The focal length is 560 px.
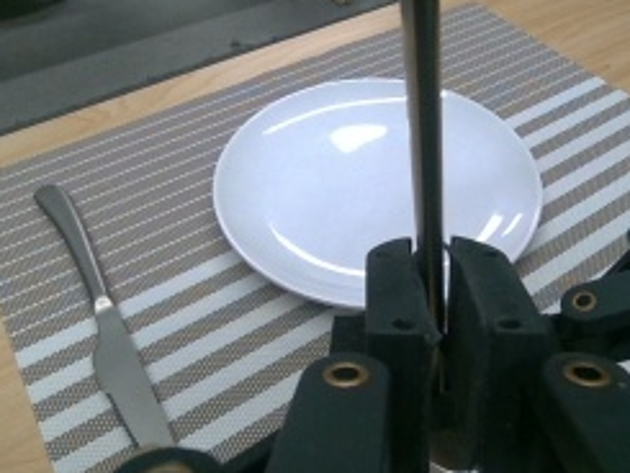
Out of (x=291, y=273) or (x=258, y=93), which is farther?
(x=258, y=93)

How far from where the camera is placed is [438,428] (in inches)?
3.75

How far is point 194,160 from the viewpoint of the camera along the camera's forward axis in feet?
1.271

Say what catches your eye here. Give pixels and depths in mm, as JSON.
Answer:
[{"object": "knife", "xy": [104, 332], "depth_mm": 297}, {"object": "white plate", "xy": [327, 191], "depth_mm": 356}, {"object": "fork", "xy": [420, 140], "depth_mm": 81}]

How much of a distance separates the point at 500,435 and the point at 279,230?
0.867 feet

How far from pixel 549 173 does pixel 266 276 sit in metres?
0.205

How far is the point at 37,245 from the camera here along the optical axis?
346 mm

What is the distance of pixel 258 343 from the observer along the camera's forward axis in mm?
292

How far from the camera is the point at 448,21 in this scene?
49.7 centimetres

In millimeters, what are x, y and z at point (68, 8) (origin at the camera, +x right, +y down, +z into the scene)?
(-717, -667, 1738)

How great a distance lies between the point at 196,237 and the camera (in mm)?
342

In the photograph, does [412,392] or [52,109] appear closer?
[412,392]

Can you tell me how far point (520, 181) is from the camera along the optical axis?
13.42 inches

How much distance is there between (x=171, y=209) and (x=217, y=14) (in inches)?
58.96

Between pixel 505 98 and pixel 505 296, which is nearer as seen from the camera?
pixel 505 296

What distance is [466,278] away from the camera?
88mm

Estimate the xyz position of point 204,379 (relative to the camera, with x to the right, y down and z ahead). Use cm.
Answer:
(-5.4, 7.1, 28.1)

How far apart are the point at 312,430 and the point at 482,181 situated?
1.045 ft
